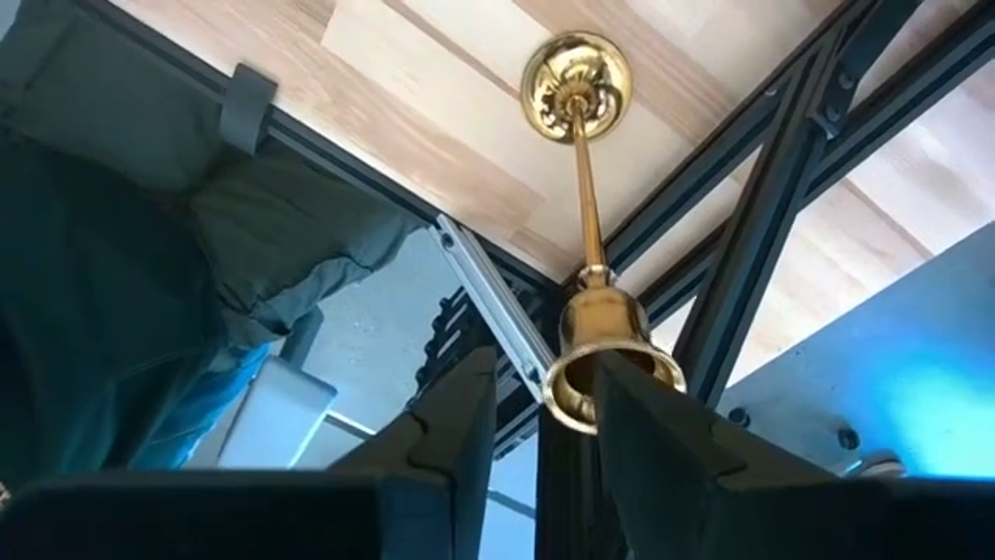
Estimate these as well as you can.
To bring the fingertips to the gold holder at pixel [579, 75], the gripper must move 4 centimetres to the right, 7 centimetres up and 22 centimetres forward.
